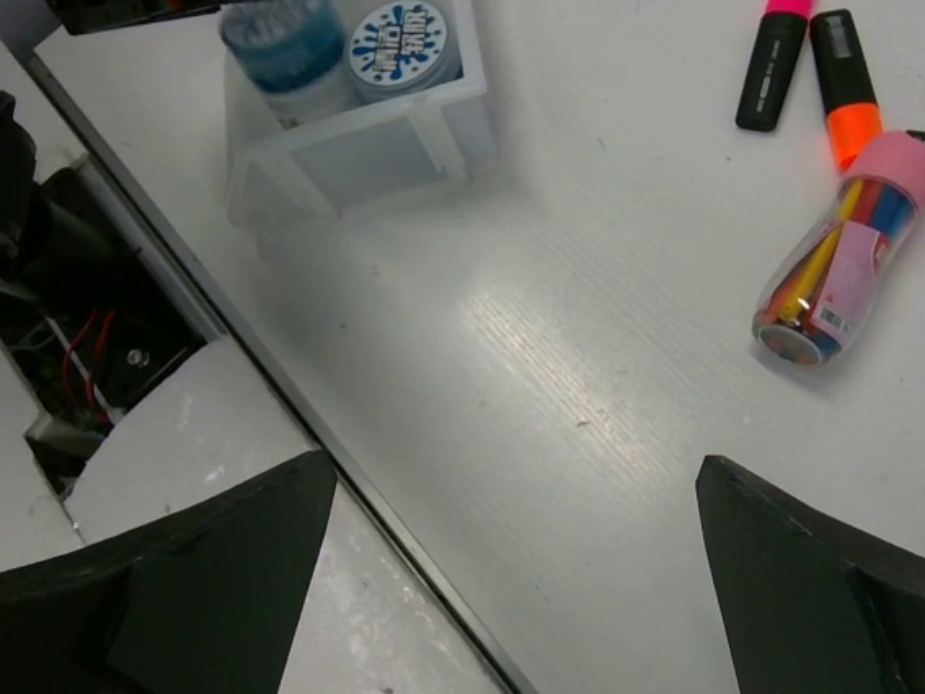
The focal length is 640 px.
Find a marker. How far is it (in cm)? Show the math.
Pixel: (770, 80)
Edge pixels: (750, 56), (793, 69)
Span in pixels = sqrt((793 - 750)^2 + (69 - 56)^2) = 45 px
Physical span: about 2.6 cm
Distance from the camera = focal length * physical span / span in pixels = 640 * 2.6 / 45 = 37.0 cm
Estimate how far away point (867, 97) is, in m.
0.353
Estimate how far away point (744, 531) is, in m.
0.116
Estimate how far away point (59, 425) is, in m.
0.414
